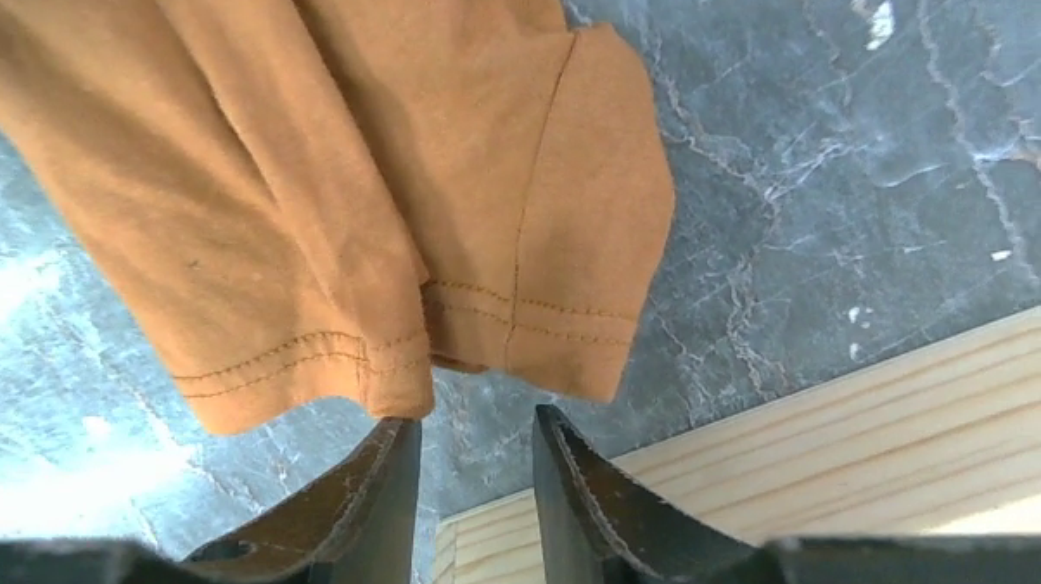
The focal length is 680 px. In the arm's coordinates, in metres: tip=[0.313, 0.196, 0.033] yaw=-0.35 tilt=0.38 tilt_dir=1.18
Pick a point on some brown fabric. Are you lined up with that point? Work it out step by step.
Brown fabric: at (327, 137)
Spot straight below the gripper: (475, 371)
Gap right in the image ≈ -0.026 m
Gap up in the image ≈ 0.062 m
Image right, in the arm's axes = (cos(yaw), sin(yaw)) = (cos(-0.35), sin(-0.35)) = (0.939, -0.343)
Image up, in the arm's axes = (-sin(yaw), cos(yaw)) = (0.343, 0.939)
Move = gap right * image right + gap up * image up = -0.026 * (0.939, -0.343) + 0.062 * (0.343, 0.939) = (-0.003, 0.067) m
New position = tip + move = (0.313, 0.196) + (-0.003, 0.067) = (0.310, 0.263) m
Distance to move = sqrt((-0.003)^2 + 0.067^2) = 0.067 m
Lined up (within 0.02 m)? 0.067 >= 0.02, so no
